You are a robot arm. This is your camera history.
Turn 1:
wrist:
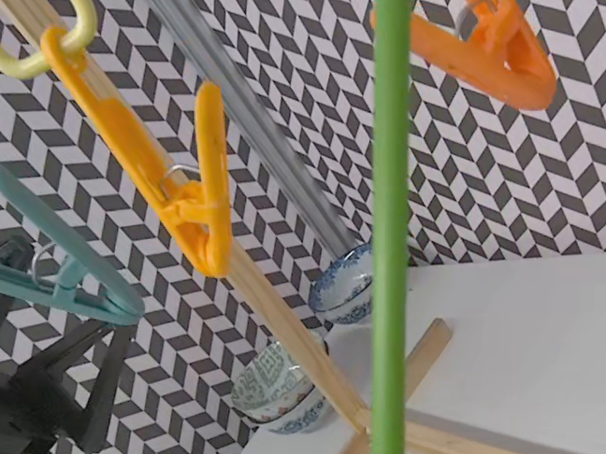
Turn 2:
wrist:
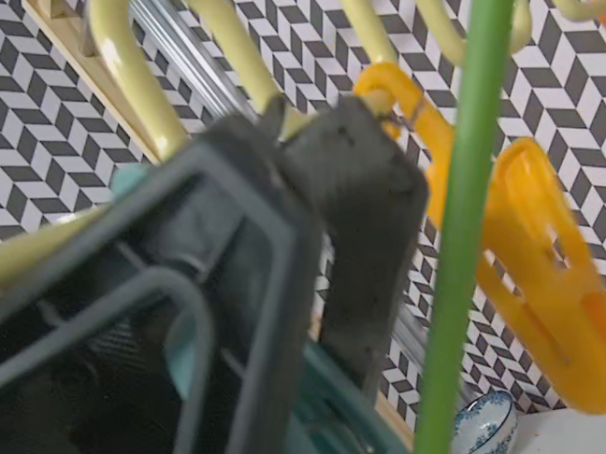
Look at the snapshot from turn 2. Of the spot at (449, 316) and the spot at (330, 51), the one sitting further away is the spot at (330, 51).
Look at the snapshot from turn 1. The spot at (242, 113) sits 84 cm from the camera.
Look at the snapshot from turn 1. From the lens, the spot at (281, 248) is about 88 cm away.
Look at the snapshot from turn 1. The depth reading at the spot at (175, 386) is 78 cm.
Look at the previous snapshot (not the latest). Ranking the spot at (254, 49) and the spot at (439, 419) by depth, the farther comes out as the spot at (254, 49).
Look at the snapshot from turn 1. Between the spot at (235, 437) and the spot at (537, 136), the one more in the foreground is the spot at (537, 136).
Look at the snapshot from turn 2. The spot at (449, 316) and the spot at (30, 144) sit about 72 cm from each other.
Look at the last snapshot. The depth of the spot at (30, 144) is 73 cm.
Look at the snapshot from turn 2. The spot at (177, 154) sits 6 cm from the camera.
